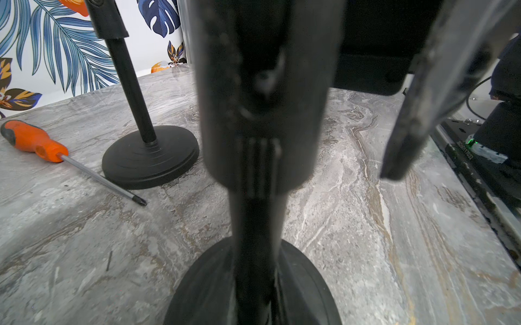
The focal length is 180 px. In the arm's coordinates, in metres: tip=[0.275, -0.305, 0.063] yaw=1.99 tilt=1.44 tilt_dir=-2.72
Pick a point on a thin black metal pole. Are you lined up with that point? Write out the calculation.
Thin black metal pole: at (116, 45)
Going straight down, the gripper lands at: (255, 301)
Offset right in the image ≈ -0.130 m
Offset up in the image ≈ 0.141 m
Image right, in the arm's axes = (cos(yaw), sin(yaw)) = (cos(1.99), sin(1.99)) = (-0.407, 0.913)
Image up, in the arm's axes = (-sin(yaw), cos(yaw)) = (-0.913, -0.407)
Move = offset right · image right + offset up · image up = -0.130 · (-0.407, 0.913) + 0.141 · (-0.913, -0.407) = (-0.076, -0.176) m
New position = tip + move = (0.275, -0.305) + (-0.076, -0.176) = (0.199, -0.481) m
Length of the move = √((-0.076)² + (-0.176)²) = 0.192 m
Lined up (within 0.02 m)? 0.192 ≥ 0.02, so no
